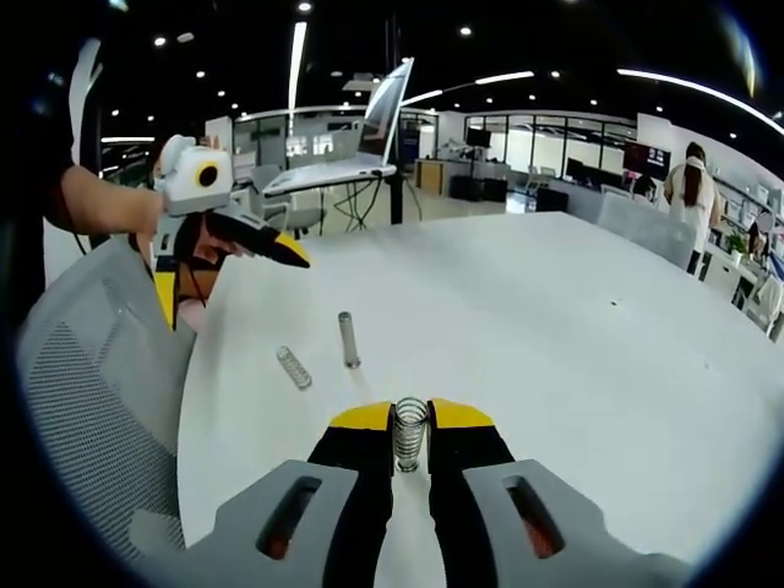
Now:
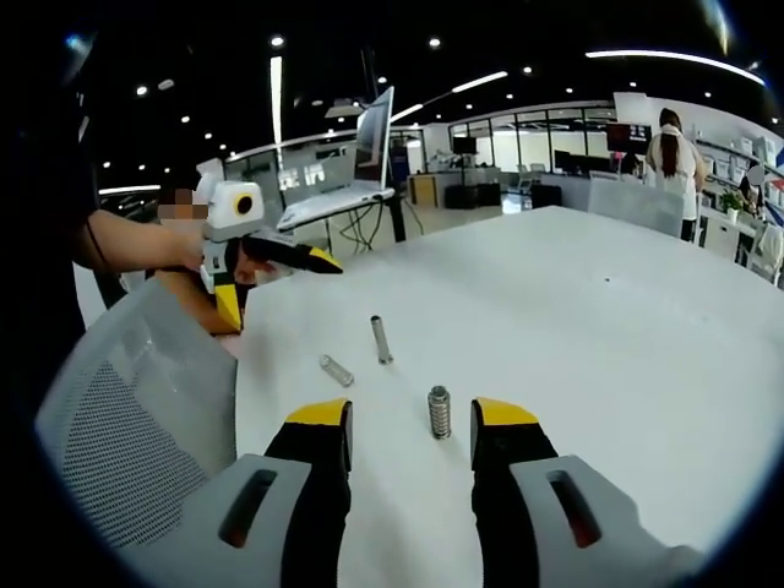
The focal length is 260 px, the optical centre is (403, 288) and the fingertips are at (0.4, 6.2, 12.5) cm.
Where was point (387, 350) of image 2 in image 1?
[355, 353]
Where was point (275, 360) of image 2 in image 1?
[224, 351]
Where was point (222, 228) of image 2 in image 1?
[179, 201]
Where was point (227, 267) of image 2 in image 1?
[176, 248]
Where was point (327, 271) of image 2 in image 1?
[292, 263]
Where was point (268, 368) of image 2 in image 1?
[217, 359]
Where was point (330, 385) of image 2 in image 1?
[283, 386]
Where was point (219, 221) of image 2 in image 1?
[177, 192]
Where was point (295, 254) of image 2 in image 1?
[260, 238]
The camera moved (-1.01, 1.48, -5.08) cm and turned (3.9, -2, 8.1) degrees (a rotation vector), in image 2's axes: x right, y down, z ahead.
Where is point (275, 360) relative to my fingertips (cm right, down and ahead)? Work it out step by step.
In image 1: (224, 351)
Lens distortion: too large to triangulate
Depth ≈ 30.8 cm
Right of the camera ≈ -17.2 cm
Down from the camera ≈ 9.7 cm
Offset = (right, down, depth) - fingertips = (-17.2, 9.7, 30.8) - (0.4, 6.2, 12.5) = (-17.6, 3.5, 18.3) cm
Between the fingers? no
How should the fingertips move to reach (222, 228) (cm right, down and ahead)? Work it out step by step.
In image 1: (179, 201)
Lens distortion: too large to triangulate
Depth ≈ 23.5 cm
Right of the camera ≈ -20.4 cm
Down from the camera ≈ -6.7 cm
Offset = (right, down, depth) - fingertips = (-20.4, -6.7, 23.5) - (0.4, 6.2, 12.5) = (-20.8, -12.9, 11.0) cm
Between the fingers? no
